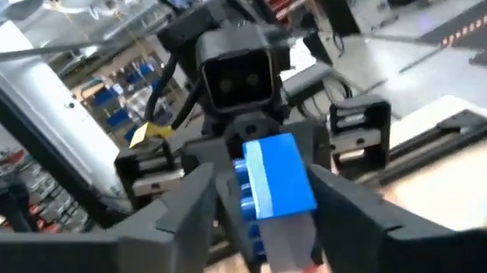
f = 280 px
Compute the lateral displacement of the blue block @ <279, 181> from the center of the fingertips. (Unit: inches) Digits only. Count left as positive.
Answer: -0.2
